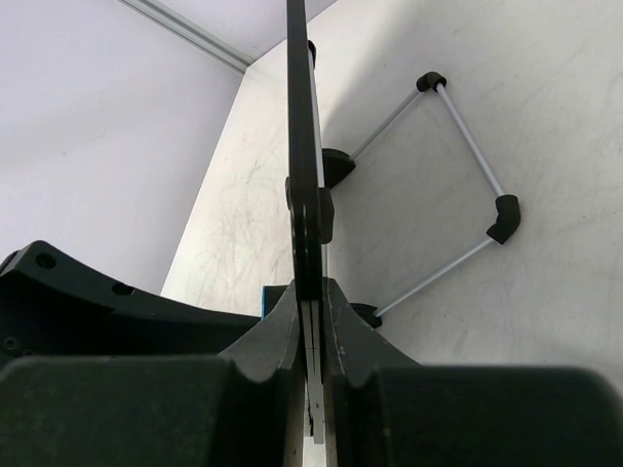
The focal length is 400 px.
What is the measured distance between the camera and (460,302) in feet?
0.72

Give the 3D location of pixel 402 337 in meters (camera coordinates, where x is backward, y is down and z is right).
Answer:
(-0.246, 0.064, 0.057)

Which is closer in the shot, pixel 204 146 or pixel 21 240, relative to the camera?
pixel 21 240

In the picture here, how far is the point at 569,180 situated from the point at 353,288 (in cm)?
15.8

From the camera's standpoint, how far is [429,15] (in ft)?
1.13

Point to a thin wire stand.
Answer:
[471,140]

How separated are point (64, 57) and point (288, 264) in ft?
2.01

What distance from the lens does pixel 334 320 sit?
3.92 inches

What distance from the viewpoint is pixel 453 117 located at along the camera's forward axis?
0.904 ft

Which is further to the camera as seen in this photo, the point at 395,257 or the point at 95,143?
the point at 95,143

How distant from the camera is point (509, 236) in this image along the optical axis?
0.21m

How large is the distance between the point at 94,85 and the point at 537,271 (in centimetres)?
79.1

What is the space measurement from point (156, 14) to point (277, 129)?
416 millimetres

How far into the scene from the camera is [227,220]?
23.26 inches

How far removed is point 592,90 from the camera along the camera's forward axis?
0.664 ft

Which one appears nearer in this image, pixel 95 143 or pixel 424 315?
pixel 424 315

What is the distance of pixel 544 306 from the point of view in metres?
0.18

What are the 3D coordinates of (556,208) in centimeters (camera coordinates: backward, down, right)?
(-19.5, -1.2, 12.1)
